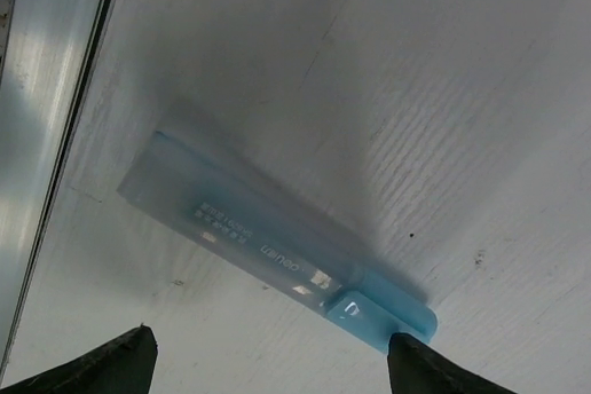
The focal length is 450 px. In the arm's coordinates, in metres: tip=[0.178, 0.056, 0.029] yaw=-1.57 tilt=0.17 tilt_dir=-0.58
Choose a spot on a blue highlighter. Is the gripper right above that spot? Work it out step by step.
Blue highlighter: at (196, 188)
Going straight down, the gripper lands at: (256, 267)
Error right in the image ≈ -0.016 m
Error up in the image ≈ 0.043 m
Image right, in the arm's axes = (cos(yaw), sin(yaw)) = (cos(-1.57), sin(-1.57)) = (0.001, -1.000)
Image up, in the arm's axes = (-sin(yaw), cos(yaw)) = (1.000, 0.001)
Move = error right × image right + error up × image up = -0.016 × (0.001, -1.000) + 0.043 × (1.000, 0.001) = (0.043, 0.016) m
Goal = tip + move = (0.178, 0.056) + (0.043, 0.016) = (0.221, 0.072) m
Length of the move = √(0.043² + 0.016²) = 0.046 m
Lined up (within 0.02 m)? 0.046 ≥ 0.02, so no
